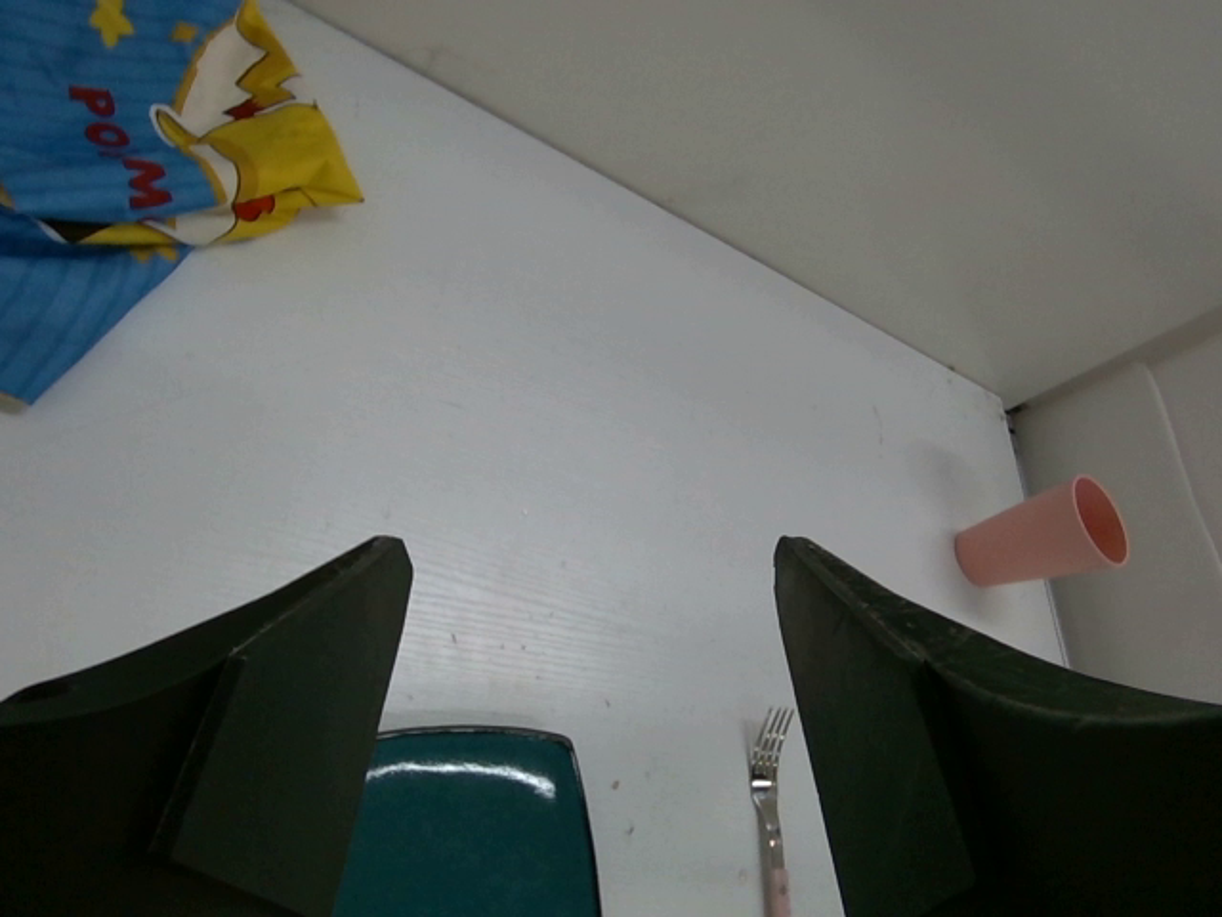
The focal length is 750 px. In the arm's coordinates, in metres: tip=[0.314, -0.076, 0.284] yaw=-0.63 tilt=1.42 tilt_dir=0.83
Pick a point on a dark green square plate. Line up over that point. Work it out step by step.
Dark green square plate: pixel (472, 826)
Spot straight below the gripper: (283, 734)
Error right in the image ≈ 0.092 m
Error up in the image ≈ -0.038 m
Image right, in the arm's axes = (cos(yaw), sin(yaw)) = (cos(-0.63), sin(-0.63)) = (0.808, -0.589)
Image up, in the arm's axes = (-sin(yaw), cos(yaw)) = (0.589, 0.808)
Move = error right * image right + error up * image up = 0.092 * (0.808, -0.589) + (-0.038) * (0.589, 0.808) = (0.052, -0.085) m
Goal = tip + move = (0.314, -0.076) + (0.052, -0.085) = (0.366, -0.161) m
Length of the move = sqrt(0.052^2 + (-0.085)^2) = 0.100 m
Lined up already (within 0.02 m)? 0.100 >= 0.02, so no
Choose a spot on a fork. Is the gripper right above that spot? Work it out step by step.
Fork: pixel (766, 755)
Spot straight below the gripper: (283, 734)
Error right in the image ≈ 0.311 m
Error up in the image ≈ 0.011 m (measured in the arm's xy plane; from this camera angle, the point appears below the landing spot)
Image right, in the arm's axes = (cos(yaw), sin(yaw)) = (cos(-0.63), sin(-0.63)) = (0.808, -0.589)
Image up, in the arm's axes = (-sin(yaw), cos(yaw)) = (0.589, 0.808)
Move = error right * image right + error up * image up = 0.311 * (0.808, -0.589) + 0.011 * (0.589, 0.808) = (0.258, -0.174) m
Goal = tip + move = (0.314, -0.076) + (0.258, -0.174) = (0.572, -0.250) m
Length of the move = sqrt(0.258^2 + (-0.174)^2) = 0.311 m
Lined up (within 0.02 m)? 0.311 >= 0.02, so no
